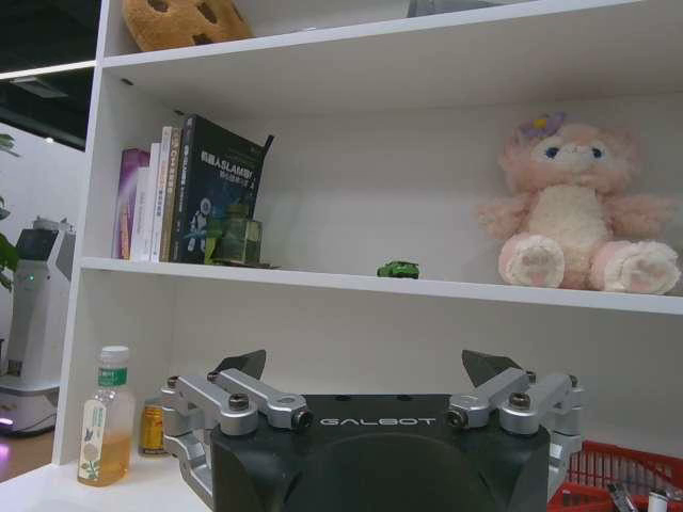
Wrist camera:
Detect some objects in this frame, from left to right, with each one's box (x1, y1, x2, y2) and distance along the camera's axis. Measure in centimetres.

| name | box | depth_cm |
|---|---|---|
| white robot | [0, 218, 75, 434] | 256.2 |
| plastic juice bottle | [78, 346, 134, 486] | 63.5 |
| purple book | [112, 148, 149, 259] | 75.8 |
| white book | [130, 167, 149, 260] | 74.5 |
| white book | [134, 143, 160, 261] | 72.7 |
| yellow can | [139, 398, 166, 455] | 74.3 |
| white book | [150, 126, 173, 262] | 72.4 |
| dark blue book | [170, 114, 273, 263] | 77.7 |
| white robot | [188, 197, 211, 253] | 73.7 |
| green toy car | [377, 261, 419, 279] | 55.9 |
| pink plush toy | [478, 113, 680, 294] | 56.1 |
| red plastic basket | [547, 442, 683, 512] | 64.0 |

